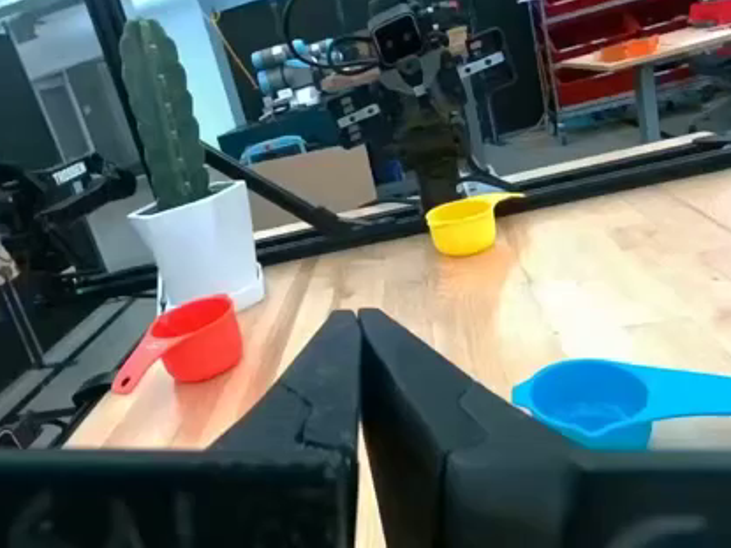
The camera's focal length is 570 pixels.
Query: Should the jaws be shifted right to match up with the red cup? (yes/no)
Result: no
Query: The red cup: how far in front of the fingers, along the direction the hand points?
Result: approx. 352 millimeters
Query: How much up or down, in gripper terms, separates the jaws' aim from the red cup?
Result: 210 millimeters down
